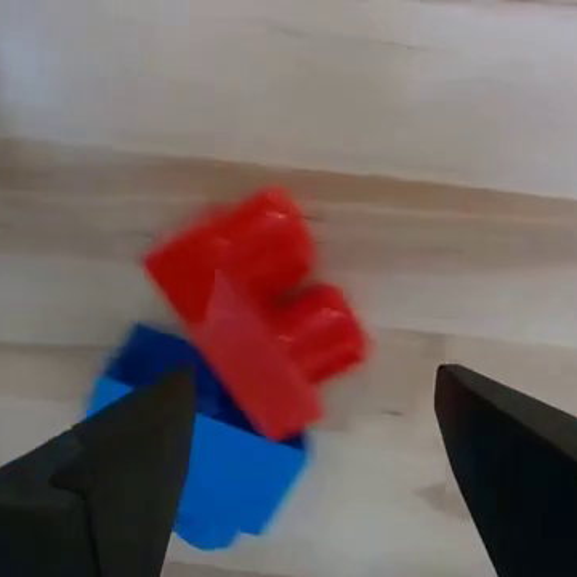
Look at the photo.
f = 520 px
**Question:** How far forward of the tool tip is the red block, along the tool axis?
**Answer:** ~2.5 centimetres

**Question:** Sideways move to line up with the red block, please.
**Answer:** left: 0.8 centimetres

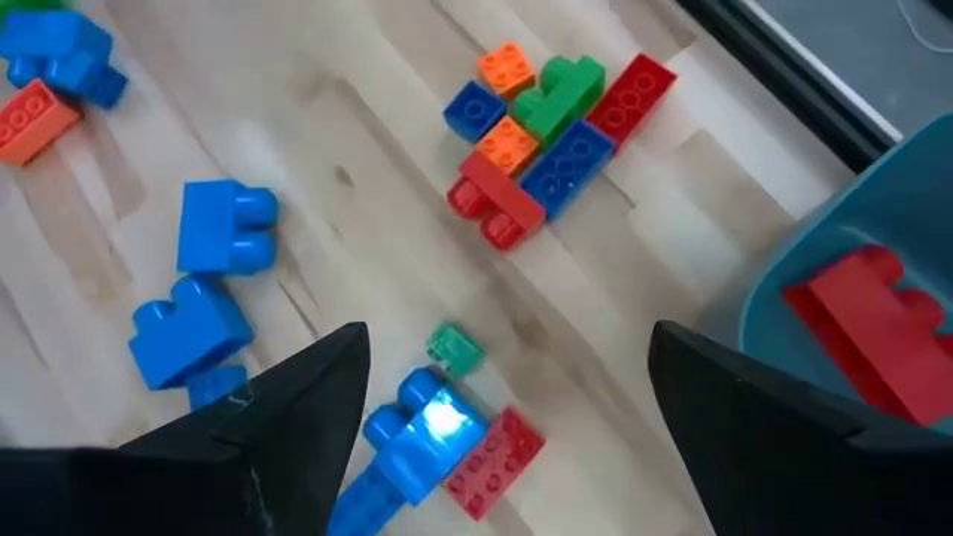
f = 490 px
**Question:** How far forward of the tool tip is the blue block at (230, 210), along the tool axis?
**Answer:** ~22.7 centimetres

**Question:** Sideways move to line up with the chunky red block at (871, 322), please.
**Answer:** right: 21.4 centimetres

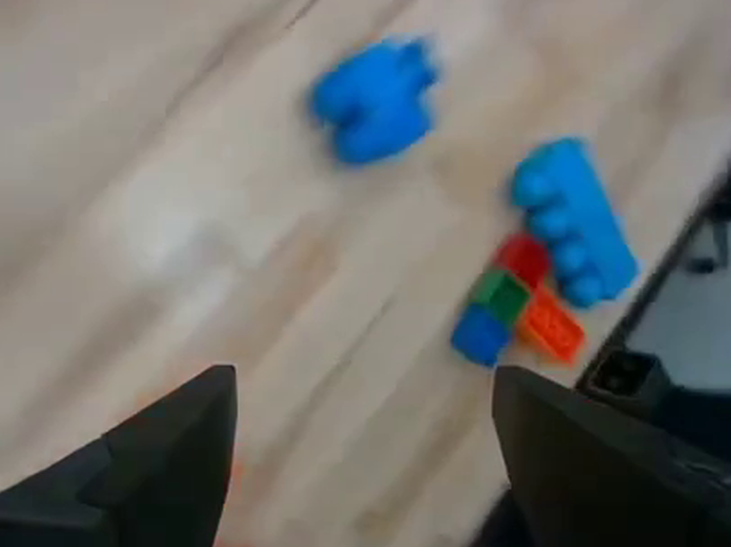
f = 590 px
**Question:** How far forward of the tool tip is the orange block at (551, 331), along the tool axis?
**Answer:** ~31.0 centimetres

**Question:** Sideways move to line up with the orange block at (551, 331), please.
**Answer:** right: 17.0 centimetres

